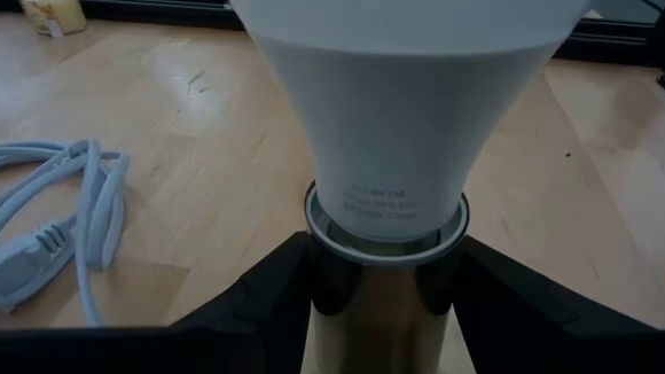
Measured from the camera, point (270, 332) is 6 cm away.
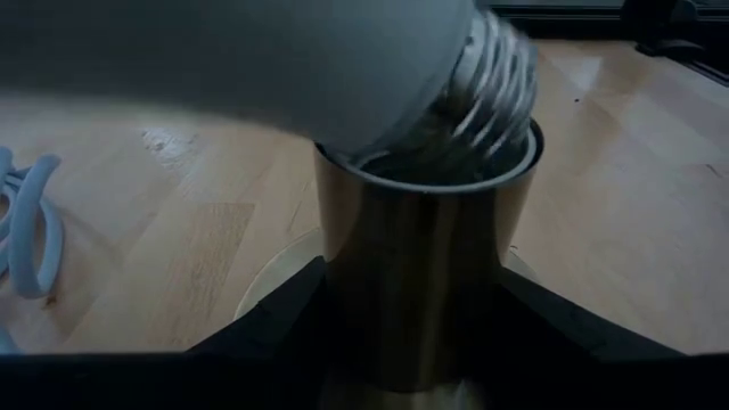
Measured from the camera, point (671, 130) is 23 cm away.
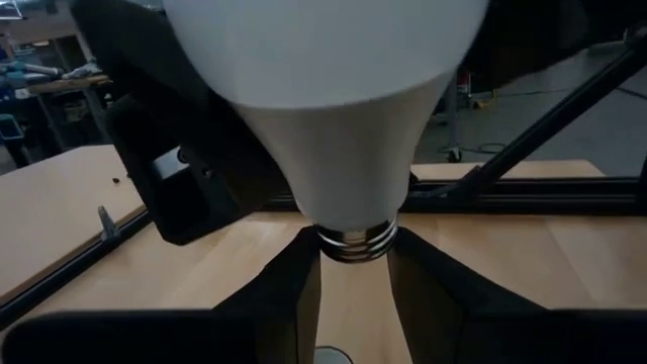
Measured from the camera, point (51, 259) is 50 cm away.
